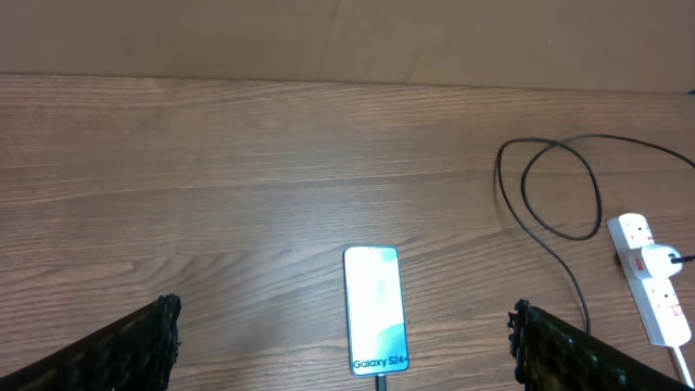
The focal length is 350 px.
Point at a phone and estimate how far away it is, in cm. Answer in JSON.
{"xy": [373, 273], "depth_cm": 47.1}
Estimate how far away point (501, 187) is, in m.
0.570
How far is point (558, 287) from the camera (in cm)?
54.1
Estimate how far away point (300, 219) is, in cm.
47.8
